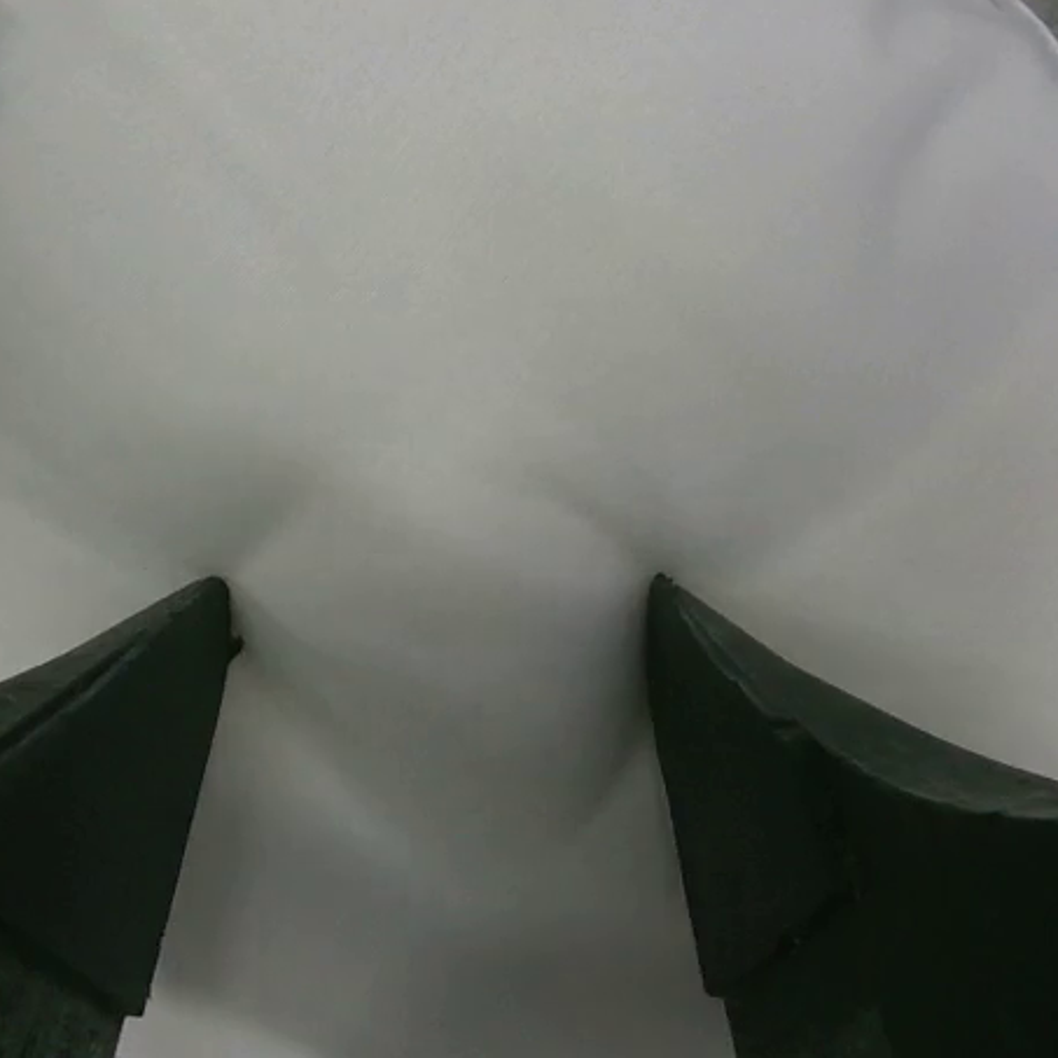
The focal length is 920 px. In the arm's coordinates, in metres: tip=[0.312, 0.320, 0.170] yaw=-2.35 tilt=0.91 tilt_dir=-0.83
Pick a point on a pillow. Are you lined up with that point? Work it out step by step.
Pillow: at (433, 293)
Where the gripper would land if lowered straight down: (432, 606)
Offset right in the image ≈ 0.000 m
Offset up in the image ≈ 0.051 m
Image right, in the arm's axes = (cos(yaw), sin(yaw)) = (cos(-2.35), sin(-2.35)) = (-0.703, -0.711)
Image up, in the arm's axes = (-sin(yaw), cos(yaw)) = (0.711, -0.703)
Move = offset right · image right + offset up · image up = 0.000 · (-0.703, -0.711) + 0.051 · (0.711, -0.703) = (0.036, -0.036) m
Target = tip + move = (0.312, 0.320) + (0.036, -0.036) = (0.348, 0.284) m
Length of the move = √(0.036² + (-0.036)²) = 0.051 m
Lined up (within 0.02 m)? 0.051 ≥ 0.02, so no
